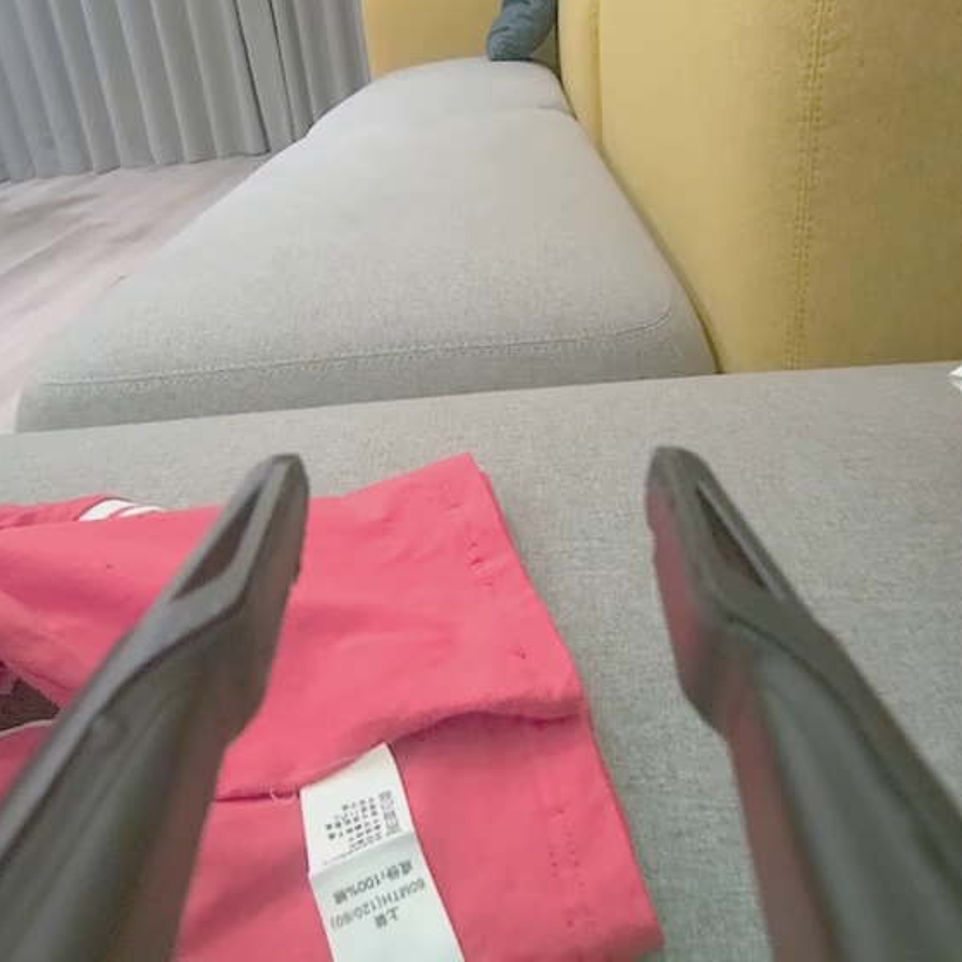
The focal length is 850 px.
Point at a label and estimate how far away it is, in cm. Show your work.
Pixel: (377, 849)
Edges: (313, 890), (422, 852)
Size in pixels = sqrt((422 - 313)^2 + (890 - 852)^2) = 115 px
Physical size ≈ 2.5 cm
Depth = focal length * physical size / size in pixels = 850 * 2.5 / 115 = 18.5 cm
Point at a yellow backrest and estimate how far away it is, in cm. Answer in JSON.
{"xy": [914, 31], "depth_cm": 46.7}
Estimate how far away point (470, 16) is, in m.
2.619
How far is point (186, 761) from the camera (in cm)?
7.1
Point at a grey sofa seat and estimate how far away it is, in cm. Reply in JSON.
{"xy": [413, 238], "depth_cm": 76.8}
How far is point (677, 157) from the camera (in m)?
0.795
